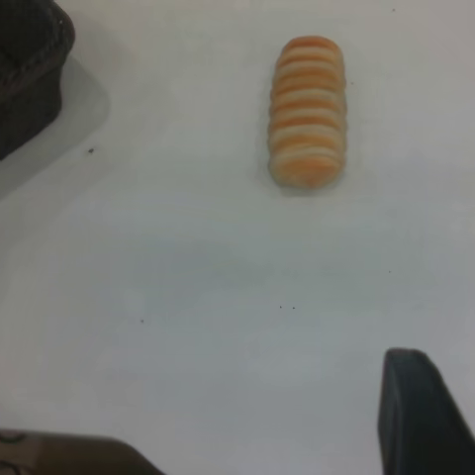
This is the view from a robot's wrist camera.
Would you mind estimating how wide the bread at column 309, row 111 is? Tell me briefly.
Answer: Close to 62 mm.
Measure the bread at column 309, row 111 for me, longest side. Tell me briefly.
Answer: 128 mm end to end.
